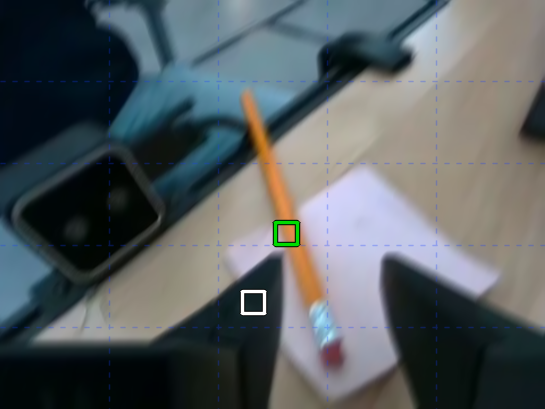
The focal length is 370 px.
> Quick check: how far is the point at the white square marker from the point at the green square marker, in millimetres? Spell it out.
Eighty-one millimetres.
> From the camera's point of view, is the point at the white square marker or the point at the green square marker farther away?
The point at the green square marker.
